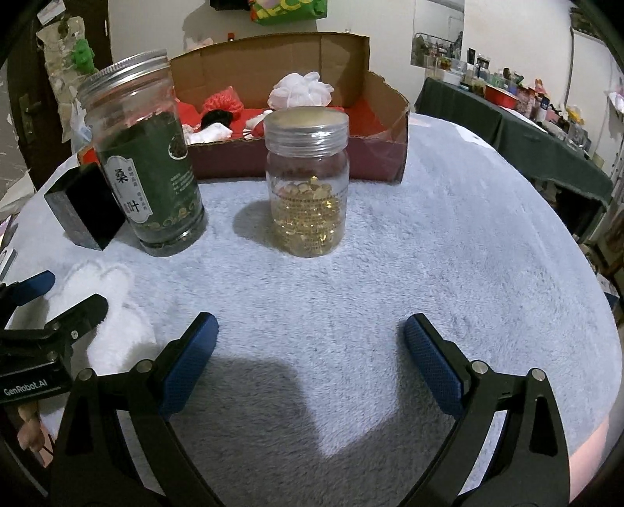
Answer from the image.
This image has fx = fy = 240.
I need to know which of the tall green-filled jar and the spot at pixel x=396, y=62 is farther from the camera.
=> spot at pixel x=396, y=62
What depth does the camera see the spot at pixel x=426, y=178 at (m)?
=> 0.202
